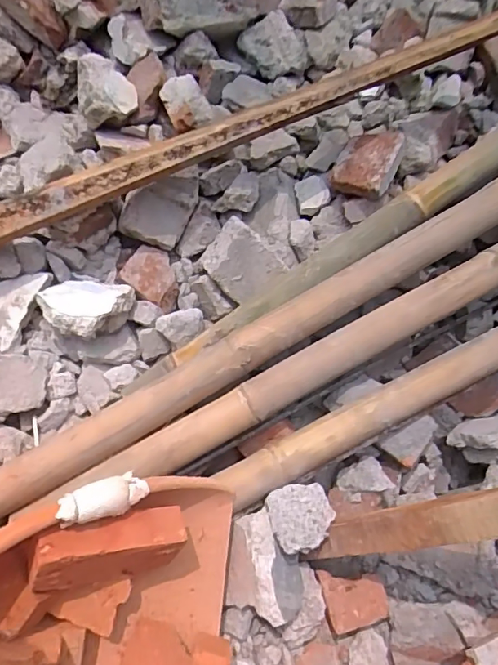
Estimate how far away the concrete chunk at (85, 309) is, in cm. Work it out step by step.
Edge pixels: (35, 299), (130, 311)
Physical span ≈ 14.9 cm
Apparent span = √((130 − 35)² + (311 − 299)²) = 96 px
Focal length ≈ 510 px
Distance from the camera = focal length × physical span ÷ apparent span = 510 × 14.9 ÷ 96 = 79.2 cm
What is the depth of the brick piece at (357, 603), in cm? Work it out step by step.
Edge pixels: (322, 570), (339, 636)
Physical span ≈ 9.0 cm
Apparent span = √((339 − 322)² + (636 − 570)²) = 68 px
Distance from the camera = focal length × physical span ÷ apparent span = 510 × 9.0 ÷ 68 = 67.5 cm
